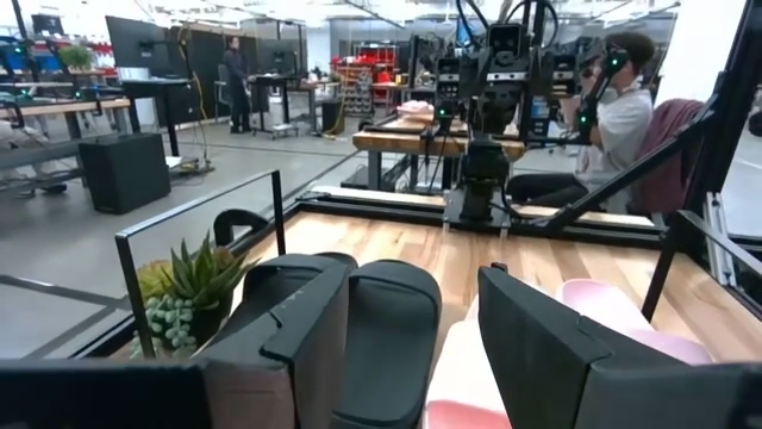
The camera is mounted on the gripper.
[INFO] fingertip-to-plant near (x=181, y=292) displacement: left 21.2 cm; down 14.5 cm; forward 23.6 cm
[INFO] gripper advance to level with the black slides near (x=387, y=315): 21.6 cm
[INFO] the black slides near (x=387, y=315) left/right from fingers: left 0.7 cm
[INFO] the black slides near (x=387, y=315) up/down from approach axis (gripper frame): down 15.6 cm
